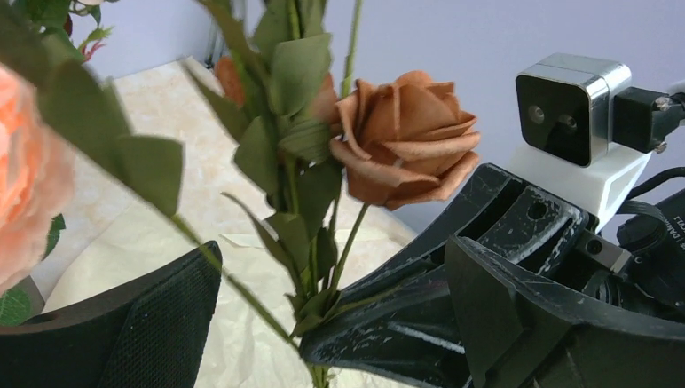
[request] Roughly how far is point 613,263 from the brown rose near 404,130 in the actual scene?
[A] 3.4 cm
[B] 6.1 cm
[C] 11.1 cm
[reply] C
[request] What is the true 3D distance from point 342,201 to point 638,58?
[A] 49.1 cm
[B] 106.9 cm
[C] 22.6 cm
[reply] A
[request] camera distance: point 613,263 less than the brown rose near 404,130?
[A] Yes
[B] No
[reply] B
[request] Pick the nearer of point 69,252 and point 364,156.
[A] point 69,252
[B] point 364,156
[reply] B
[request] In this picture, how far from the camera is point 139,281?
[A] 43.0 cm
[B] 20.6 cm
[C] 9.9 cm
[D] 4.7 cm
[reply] C
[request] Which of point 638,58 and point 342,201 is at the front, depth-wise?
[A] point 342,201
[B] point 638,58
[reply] B
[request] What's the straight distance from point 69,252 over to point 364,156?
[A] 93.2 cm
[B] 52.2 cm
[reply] B
